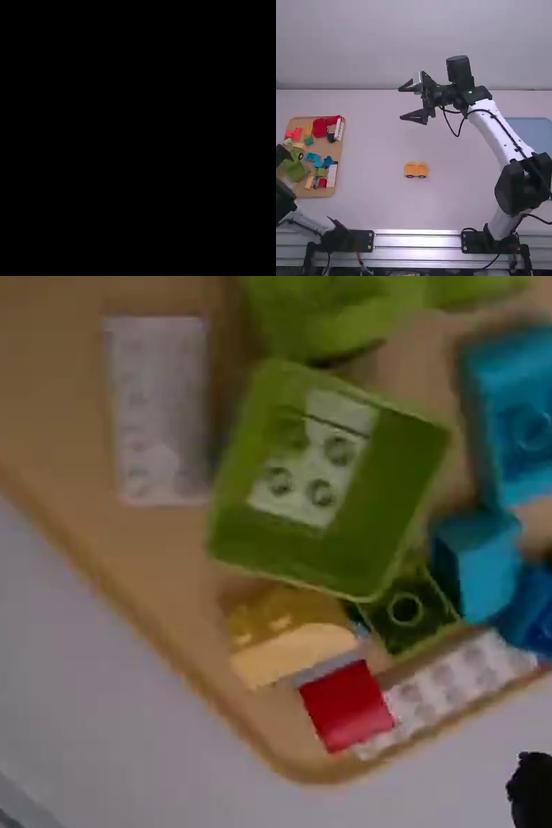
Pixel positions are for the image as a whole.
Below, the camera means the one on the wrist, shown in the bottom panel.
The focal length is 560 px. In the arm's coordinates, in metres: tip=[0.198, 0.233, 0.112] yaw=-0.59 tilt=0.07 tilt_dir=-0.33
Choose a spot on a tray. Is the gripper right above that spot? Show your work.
Tray: at (85, 531)
Going straight down, the gripper lands at: (227, 571)
Error right in the picture ~ -0.054 m
Error up in the picture ~ 0.000 m
Picture right, in the arm's axes = (cos(yaw), sin(yaw)) = (cos(-0.59), sin(-0.59)) = (0.831, -0.556)
Picture up, in the arm's axes = (-sin(yaw), cos(yaw)) = (0.556, 0.831)
Move = error right * picture right + error up * picture up = -0.054 * (0.831, -0.556) + 0.000 * (0.556, 0.831) = (-0.045, 0.030) m
New position = tip + move = (0.198, 0.233) + (-0.045, 0.030) = (0.153, 0.263) m
Distance to move = sqrt((-0.045)**2 + 0.030**2) = 0.054 m
Lined up (within 0.02 m)? 0.054 >= 0.02, so no
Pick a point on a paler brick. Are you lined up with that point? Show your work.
Paler brick: at (297, 654)
Going straight down, the gripper lands at: (227, 571)
Error right in the picture ~ 0.028 m
Error up in the picture ~ -0.045 m
Picture right, in the arm's axes = (cos(yaw), sin(yaw)) = (cos(-0.59), sin(-0.59)) = (0.831, -0.556)
Picture up, in the arm's axes = (-sin(yaw), cos(yaw)) = (0.556, 0.831)
Move = error right * picture right + error up * picture up = 0.028 * (0.831, -0.556) + (-0.045) * (0.556, 0.831) = (-0.002, -0.053) m
New position = tip + move = (0.198, 0.233) + (-0.002, -0.053) = (0.196, 0.180) m
Distance to move = sqrt((-0.002)**2 + (-0.053)**2) = 0.053 m
Lined up (within 0.02 m)? 0.053 >= 0.02, so no
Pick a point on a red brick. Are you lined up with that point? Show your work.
Red brick: at (347, 705)
Going straight down, the gripper lands at: (227, 571)
Error right in the picture ~ 0.051 m
Error up in the picture ~ -0.076 m
Picture right, in the arm's axes = (cos(yaw), sin(yaw)) = (cos(-0.59), sin(-0.59)) = (0.831, -0.556)
Picture up, in the arm's axes = (-sin(yaw), cos(yaw)) = (0.556, 0.831)
Move = error right * picture right + error up * picture up = 0.051 * (0.831, -0.556) + (-0.076) * (0.556, 0.831) = (0.000, -0.092) m
New position = tip + move = (0.198, 0.233) + (0.000, -0.092) = (0.198, 0.141) m
Distance to move = sqrt(0.000**2 + (-0.092)**2) = 0.092 m
Lined up (within 0.02 m)? 0.092 >= 0.02, so no
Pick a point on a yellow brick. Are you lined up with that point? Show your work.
Yellow brick: at (276, 617)
Going straight down, the gripper lands at: (227, 571)
Error right in the picture ~ 0.019 m
Error up in the picture ~ -0.030 m
Picture right, in the arm's axes = (cos(yaw), sin(yaw)) = (cos(-0.59), sin(-0.59)) = (0.831, -0.556)
Picture up, in the arm's axes = (-sin(yaw), cos(yaw)) = (0.556, 0.831)
Move = error right * picture right + error up * picture up = 0.019 * (0.831, -0.556) + (-0.030) * (0.556, 0.831) = (-0.001, -0.035) m
New position = tip + move = (0.198, 0.233) + (-0.001, -0.035) = (0.197, 0.198) m
Distance to move = sqrt((-0.001)**2 + (-0.035)**2) = 0.035 m
Lined up (within 0.02 m)? 0.035 >= 0.02, so no
